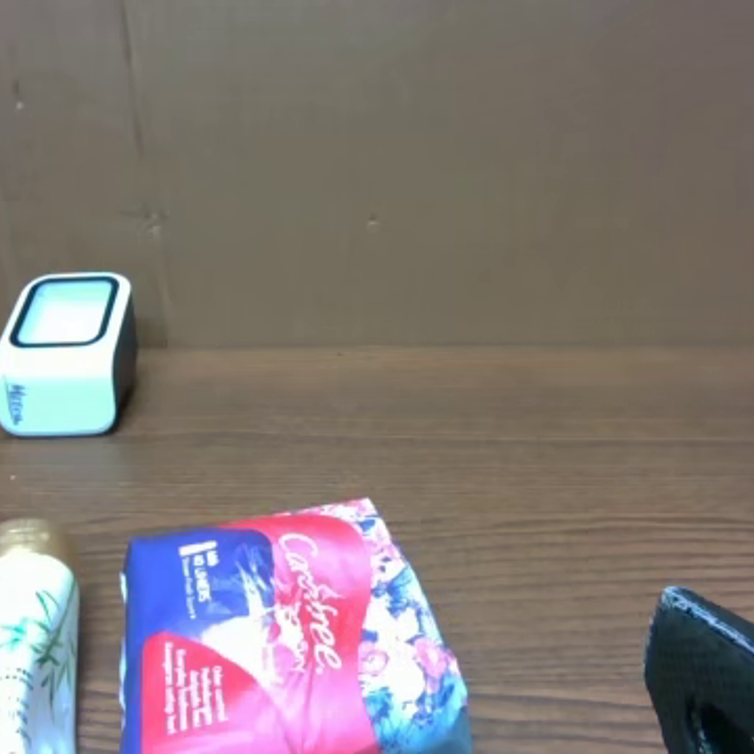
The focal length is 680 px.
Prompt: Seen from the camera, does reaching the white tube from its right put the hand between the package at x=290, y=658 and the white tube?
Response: yes

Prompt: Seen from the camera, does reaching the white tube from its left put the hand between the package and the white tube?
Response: no

